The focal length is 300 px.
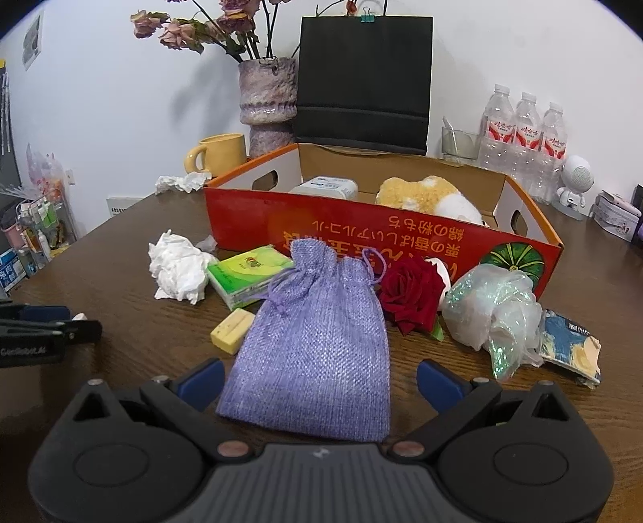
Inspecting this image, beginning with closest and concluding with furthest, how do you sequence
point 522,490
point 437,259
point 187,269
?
point 522,490, point 437,259, point 187,269

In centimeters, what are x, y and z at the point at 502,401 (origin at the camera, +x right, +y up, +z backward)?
(5.6, -3.5, -7.6)

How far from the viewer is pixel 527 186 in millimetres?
500

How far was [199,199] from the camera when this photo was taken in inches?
17.39

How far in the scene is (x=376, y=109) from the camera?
18.28 inches

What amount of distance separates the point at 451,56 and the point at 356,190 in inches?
16.71

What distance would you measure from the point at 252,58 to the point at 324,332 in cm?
58.5

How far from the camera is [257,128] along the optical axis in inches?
22.03

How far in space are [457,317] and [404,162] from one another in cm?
29.4

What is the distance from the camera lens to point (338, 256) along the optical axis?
0.850 feet

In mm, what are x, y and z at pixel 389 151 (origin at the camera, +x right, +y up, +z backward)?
(122, 254, -501)

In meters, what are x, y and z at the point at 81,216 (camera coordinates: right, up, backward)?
(-1.306, 0.395, -1.190)

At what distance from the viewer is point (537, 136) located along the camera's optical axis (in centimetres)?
41.9

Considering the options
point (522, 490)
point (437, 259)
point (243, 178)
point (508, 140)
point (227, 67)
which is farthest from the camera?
point (227, 67)

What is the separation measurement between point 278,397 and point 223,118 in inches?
30.68

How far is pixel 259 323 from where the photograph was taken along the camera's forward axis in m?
0.195

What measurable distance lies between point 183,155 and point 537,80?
38.17 inches

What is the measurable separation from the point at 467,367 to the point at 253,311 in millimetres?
164

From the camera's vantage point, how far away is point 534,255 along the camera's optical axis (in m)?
0.192

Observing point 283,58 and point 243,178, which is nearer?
point 243,178

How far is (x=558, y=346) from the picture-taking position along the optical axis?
0.162 metres
